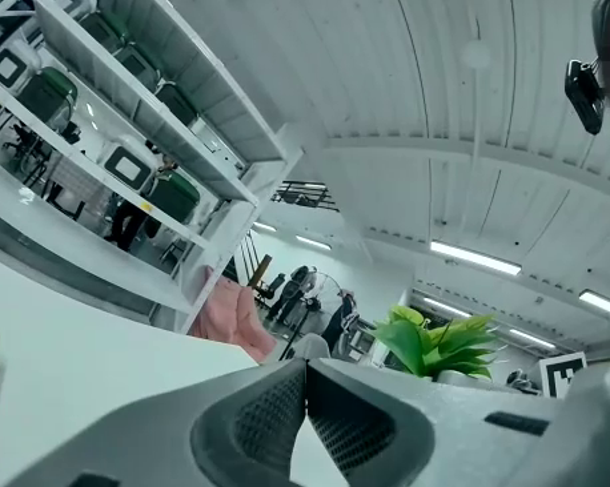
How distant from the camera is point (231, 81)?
3.192 ft

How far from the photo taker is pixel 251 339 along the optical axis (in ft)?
5.222

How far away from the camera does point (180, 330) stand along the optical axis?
1.108 meters

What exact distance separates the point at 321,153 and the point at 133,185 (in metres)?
2.111

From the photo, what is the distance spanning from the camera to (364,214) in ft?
11.775

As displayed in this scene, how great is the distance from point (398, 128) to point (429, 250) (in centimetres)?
219.2

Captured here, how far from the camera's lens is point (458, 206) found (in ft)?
7.061

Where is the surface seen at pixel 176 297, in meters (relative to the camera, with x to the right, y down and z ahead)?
(-0.834, 0.341, 1.141)

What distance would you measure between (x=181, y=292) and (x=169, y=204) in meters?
0.665

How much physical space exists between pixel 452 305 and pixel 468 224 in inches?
110.29

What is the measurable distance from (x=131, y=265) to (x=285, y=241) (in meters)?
4.857

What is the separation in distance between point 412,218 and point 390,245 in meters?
0.768

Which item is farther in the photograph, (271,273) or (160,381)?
(271,273)

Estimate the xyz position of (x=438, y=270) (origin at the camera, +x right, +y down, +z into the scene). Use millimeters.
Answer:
(2778, 534, 3713)

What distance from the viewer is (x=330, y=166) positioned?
265.6 cm

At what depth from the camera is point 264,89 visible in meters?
1.975

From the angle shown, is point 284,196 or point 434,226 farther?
point 284,196

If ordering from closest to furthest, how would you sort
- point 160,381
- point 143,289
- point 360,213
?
point 160,381 < point 143,289 < point 360,213

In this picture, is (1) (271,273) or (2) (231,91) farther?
(1) (271,273)

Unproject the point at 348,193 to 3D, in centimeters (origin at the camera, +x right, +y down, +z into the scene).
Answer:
(68.4, -79.8, 313.1)

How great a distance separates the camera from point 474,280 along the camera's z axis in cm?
319.2

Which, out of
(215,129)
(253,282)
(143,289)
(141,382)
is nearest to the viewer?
(141,382)

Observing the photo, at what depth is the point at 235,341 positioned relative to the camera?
1.481 m
